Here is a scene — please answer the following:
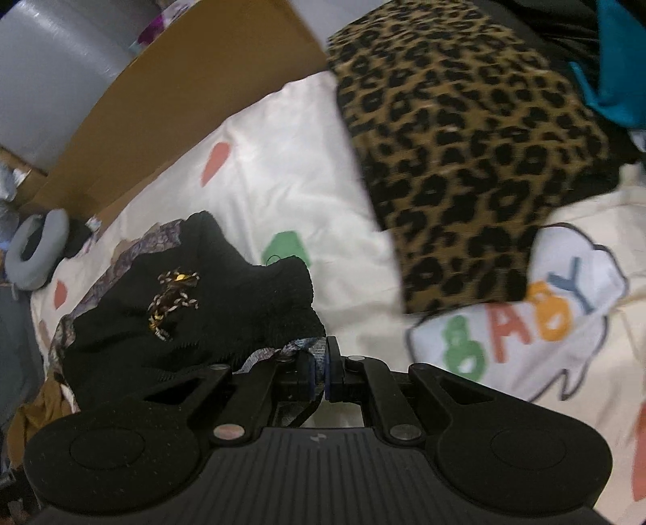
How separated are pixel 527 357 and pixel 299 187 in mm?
263

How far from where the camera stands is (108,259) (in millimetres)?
514

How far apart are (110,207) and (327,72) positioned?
0.690m

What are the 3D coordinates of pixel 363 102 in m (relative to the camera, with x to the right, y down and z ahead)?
(0.036, -0.139, 0.215)

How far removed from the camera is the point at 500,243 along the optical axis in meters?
0.171

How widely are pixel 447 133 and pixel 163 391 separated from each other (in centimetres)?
21.7

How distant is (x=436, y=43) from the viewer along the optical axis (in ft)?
0.627

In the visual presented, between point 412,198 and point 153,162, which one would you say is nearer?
point 412,198

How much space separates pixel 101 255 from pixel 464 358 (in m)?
0.693

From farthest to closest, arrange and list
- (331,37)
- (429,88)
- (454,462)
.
(331,37) → (429,88) → (454,462)

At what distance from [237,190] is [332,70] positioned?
0.187 meters

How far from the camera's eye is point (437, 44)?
19.1cm

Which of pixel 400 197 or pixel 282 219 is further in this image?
pixel 282 219

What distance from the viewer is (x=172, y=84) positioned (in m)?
0.366

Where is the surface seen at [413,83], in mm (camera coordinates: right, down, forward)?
(73, -148, 193)

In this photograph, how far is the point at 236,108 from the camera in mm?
436

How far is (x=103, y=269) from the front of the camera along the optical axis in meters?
0.515

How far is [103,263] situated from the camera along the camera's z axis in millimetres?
526

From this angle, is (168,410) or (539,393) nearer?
(168,410)

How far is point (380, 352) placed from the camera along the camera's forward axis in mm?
208

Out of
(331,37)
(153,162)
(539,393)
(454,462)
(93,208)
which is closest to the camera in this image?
(454,462)

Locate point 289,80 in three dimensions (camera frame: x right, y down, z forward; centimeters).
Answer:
(-4.6, -29.2, 38.6)

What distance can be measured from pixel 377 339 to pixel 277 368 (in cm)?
13.4
